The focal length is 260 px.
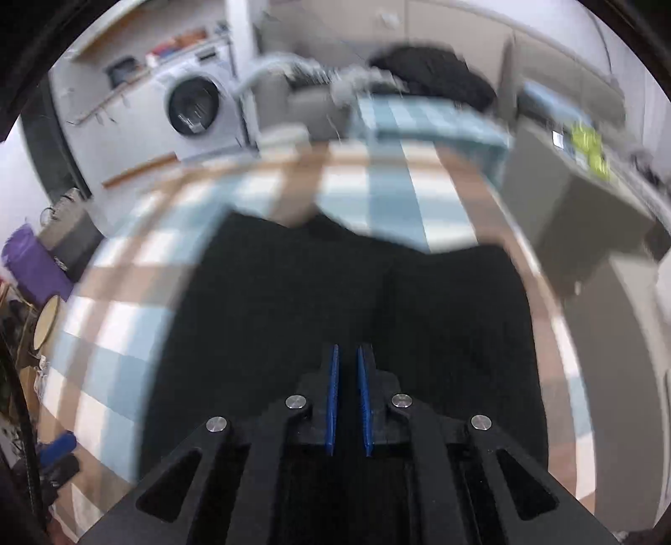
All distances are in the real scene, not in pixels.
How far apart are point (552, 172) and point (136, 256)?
2.596 feet

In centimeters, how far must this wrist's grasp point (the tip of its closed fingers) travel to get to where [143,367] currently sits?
18.3

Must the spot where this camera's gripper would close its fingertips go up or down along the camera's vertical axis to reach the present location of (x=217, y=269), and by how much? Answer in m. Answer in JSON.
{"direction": "up", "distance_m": 0.055}

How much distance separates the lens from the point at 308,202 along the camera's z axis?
29.5cm

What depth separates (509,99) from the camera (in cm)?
117.6

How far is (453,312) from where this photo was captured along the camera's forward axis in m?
0.168

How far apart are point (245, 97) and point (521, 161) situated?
1363 millimetres

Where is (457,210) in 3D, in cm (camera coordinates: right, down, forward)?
(13.3, -9.6, 27.8)

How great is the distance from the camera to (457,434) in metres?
0.064

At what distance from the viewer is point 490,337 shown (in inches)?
6.01

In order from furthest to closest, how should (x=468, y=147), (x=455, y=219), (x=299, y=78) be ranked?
(x=299, y=78) > (x=468, y=147) > (x=455, y=219)

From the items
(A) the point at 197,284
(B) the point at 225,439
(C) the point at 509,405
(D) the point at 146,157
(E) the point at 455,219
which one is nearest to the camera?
(B) the point at 225,439

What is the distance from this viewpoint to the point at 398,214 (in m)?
0.275

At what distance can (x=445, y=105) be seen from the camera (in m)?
0.905

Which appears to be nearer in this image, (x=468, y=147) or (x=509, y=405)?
(x=509, y=405)

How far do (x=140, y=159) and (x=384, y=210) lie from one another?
2184 millimetres

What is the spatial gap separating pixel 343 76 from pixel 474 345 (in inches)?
53.07

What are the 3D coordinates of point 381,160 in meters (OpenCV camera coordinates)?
(0.054, -0.197, 0.355)

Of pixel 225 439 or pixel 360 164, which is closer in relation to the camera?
pixel 225 439

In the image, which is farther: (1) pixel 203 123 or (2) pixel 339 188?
(1) pixel 203 123

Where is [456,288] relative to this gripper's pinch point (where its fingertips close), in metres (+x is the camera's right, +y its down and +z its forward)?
(0.081, -0.039, 0.050)

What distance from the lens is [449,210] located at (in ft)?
0.911

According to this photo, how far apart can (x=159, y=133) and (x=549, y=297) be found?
2.134 meters

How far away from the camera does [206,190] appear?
1.068ft

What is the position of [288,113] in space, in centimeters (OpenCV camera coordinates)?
(-29.7, -93.7, 111.1)

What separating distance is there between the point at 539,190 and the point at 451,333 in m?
0.591

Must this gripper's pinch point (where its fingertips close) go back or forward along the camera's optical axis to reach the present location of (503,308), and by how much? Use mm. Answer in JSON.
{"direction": "forward", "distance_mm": 35}
